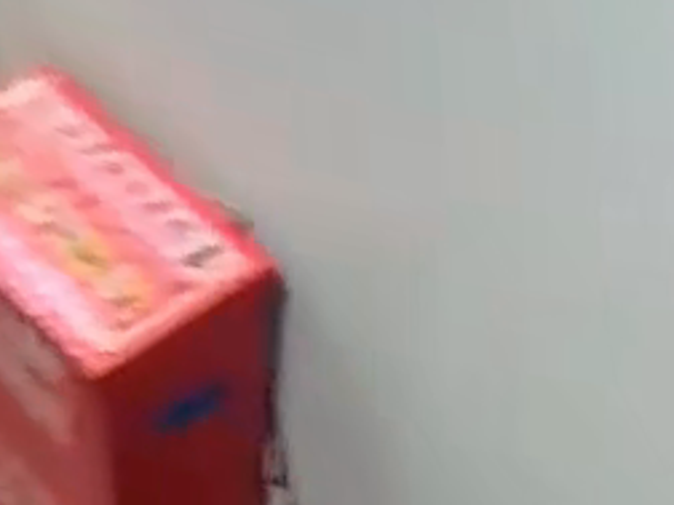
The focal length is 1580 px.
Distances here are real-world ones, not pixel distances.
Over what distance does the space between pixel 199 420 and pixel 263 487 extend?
109mm

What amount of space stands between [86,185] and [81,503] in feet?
1.131

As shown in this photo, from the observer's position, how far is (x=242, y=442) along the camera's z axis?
5.304 ft

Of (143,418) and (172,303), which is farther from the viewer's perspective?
(143,418)

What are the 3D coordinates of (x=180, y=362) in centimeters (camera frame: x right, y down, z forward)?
(-15.0, 10.6, 154.4)

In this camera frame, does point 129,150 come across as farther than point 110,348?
Yes

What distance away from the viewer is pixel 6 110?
155.2 centimetres

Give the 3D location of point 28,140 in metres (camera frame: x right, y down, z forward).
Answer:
(-0.289, -0.104, 1.536)

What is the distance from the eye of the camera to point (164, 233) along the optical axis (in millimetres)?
1402

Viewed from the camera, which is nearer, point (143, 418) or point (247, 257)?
point (247, 257)

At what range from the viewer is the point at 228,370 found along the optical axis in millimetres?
1558

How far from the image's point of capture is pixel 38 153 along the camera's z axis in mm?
1517

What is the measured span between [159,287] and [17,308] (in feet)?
0.413

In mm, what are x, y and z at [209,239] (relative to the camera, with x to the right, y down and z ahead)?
(-109, -11, 1387)

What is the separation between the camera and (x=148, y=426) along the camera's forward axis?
158.2 centimetres

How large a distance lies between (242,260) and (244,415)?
0.278m

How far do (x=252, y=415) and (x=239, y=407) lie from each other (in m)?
0.016

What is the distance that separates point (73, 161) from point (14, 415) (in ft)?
0.897

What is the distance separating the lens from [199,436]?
160.3 centimetres

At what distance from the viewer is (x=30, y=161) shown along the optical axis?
4.985 feet

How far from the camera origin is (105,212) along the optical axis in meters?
1.434
